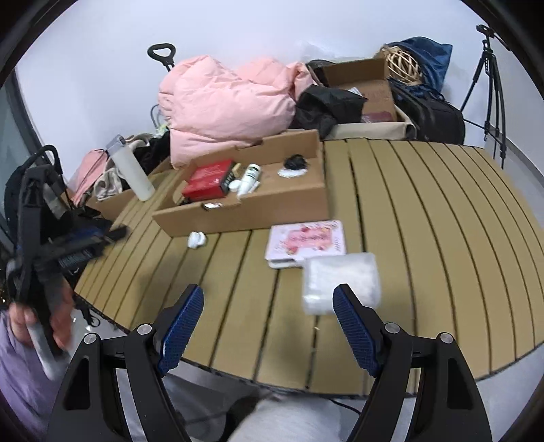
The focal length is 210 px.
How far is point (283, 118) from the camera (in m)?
0.51
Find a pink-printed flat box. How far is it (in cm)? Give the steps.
Pixel: (308, 243)
Endpoints: (266, 248), (344, 240)
Size in the image = √((344 − 266)² + (248 − 240)²) = 78 px
Physical size ≈ 10.5 cm
Distance from the camera = focal length × physical size / size in the image = 210 × 10.5 / 78 = 28.3 cm
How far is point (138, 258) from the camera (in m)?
0.39
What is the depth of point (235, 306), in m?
0.26
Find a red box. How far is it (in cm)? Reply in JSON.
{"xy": [209, 180], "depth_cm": 42.5}
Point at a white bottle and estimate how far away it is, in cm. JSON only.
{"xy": [250, 179], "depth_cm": 40.4}
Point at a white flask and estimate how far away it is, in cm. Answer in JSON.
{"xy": [131, 168], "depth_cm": 49.3}
